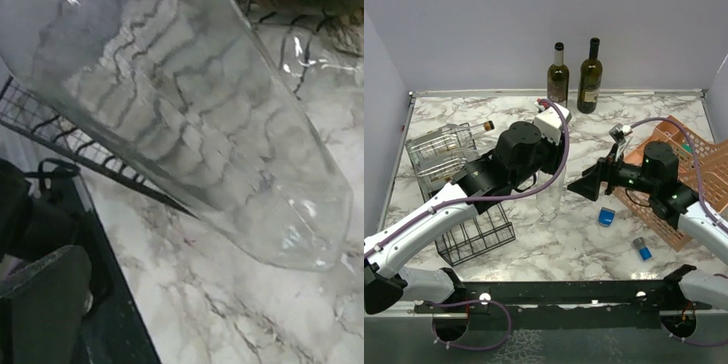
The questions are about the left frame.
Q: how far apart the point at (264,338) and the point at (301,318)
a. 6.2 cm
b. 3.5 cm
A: b
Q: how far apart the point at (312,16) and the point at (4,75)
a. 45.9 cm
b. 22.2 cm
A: a
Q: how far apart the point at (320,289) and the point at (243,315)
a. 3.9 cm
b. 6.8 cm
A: b
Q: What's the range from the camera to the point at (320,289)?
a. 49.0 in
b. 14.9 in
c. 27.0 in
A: b
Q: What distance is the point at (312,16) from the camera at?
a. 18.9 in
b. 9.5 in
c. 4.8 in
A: a
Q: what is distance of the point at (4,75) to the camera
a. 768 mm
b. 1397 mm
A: a
